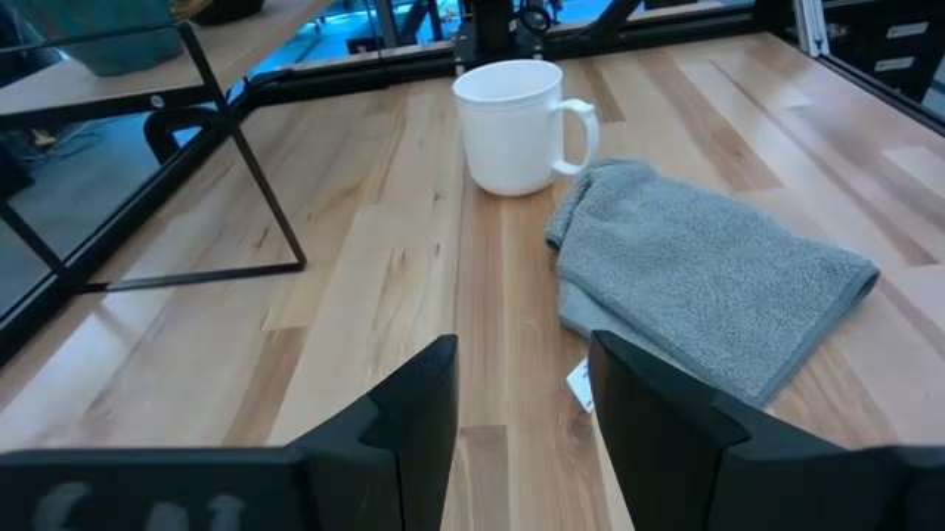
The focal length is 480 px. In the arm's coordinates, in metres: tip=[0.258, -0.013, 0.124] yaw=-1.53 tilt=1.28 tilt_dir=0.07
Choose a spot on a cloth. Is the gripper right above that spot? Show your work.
Cloth: at (694, 280)
Spot straight below the gripper: below the image
Gap right in the image ≈ 0.109 m
Gap up in the image ≈ 0.153 m
Image right, in the arm's axes = (cos(yaw), sin(yaw)) = (cos(-1.53), sin(-1.53)) = (0.041, -0.999)
Image up, in the arm's axes = (-sin(yaw), cos(yaw)) = (0.999, 0.041)
Move = gap right * image right + gap up * image up = 0.109 * (0.041, -0.999) + 0.153 * (0.999, 0.041) = (0.157, -0.103) m
Goal = tip + move = (0.258, -0.013) + (0.157, -0.103) = (0.415, -0.116) m
Length of the move = sqrt(0.157^2 + (-0.103)^2) = 0.188 m
Lined up (within 0.02 m)? 0.188 >= 0.02, so no
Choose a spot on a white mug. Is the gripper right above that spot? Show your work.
White mug: at (513, 121)
Spot straight below the gripper: below the image
Gap right in the image ≈ 0.011 m
Gap up in the image ≈ 0.276 m
Image right, in the arm's axes = (cos(yaw), sin(yaw)) = (cos(-1.53), sin(-1.53)) = (0.041, -0.999)
Image up, in the arm's axes = (-sin(yaw), cos(yaw)) = (0.999, 0.041)
Move = gap right * image right + gap up * image up = 0.011 * (0.041, -0.999) + 0.276 * (0.999, 0.041) = (0.276, 0.000) m
Goal = tip + move = (0.258, -0.013) + (0.276, 0.000) = (0.534, -0.013) m
Length of the move = sqrt(0.276^2 + 0.000^2) = 0.276 m
Lined up (within 0.02 m)? 0.276 >= 0.02, so no
